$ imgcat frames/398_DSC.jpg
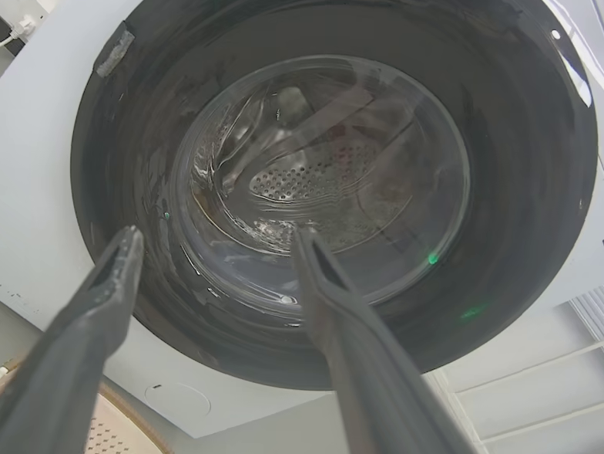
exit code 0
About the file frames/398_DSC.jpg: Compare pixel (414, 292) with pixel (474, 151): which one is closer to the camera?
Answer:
pixel (474, 151)
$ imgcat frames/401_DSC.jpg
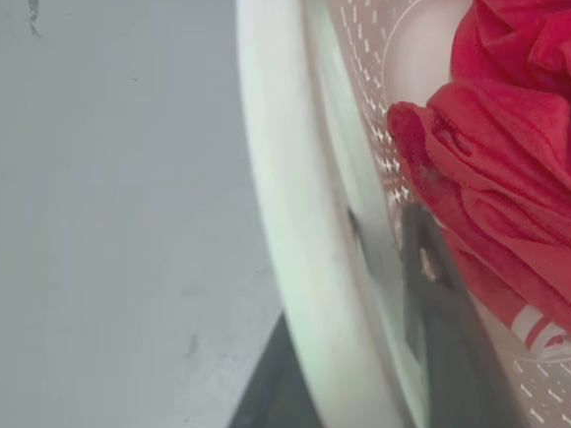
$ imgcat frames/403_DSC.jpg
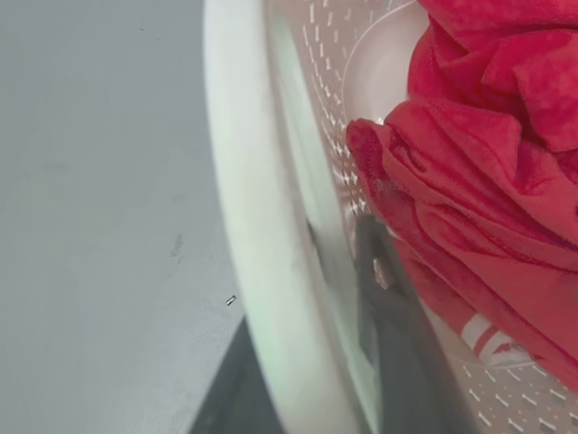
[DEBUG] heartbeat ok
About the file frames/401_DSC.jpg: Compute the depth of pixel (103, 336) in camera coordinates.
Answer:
16.4 inches
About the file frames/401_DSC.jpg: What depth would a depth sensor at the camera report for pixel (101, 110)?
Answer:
16.5 inches
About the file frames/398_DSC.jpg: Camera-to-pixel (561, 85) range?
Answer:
13.2 inches
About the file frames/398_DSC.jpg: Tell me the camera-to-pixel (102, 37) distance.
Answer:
12.3 inches
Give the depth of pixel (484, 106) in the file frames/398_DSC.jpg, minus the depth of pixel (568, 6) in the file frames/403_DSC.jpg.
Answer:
7.6 inches
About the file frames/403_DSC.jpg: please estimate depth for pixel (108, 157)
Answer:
18.2 inches
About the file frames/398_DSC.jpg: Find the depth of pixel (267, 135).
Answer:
16.7 inches
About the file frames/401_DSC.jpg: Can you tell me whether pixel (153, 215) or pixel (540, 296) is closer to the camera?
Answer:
pixel (540, 296)
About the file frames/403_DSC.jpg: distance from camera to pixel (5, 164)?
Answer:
18.8 inches
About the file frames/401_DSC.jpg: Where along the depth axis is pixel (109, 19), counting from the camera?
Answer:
16.3 inches
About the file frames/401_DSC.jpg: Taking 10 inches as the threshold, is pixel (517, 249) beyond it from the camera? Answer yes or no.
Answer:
no
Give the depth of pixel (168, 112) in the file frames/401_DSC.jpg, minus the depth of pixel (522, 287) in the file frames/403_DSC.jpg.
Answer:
8.6 inches
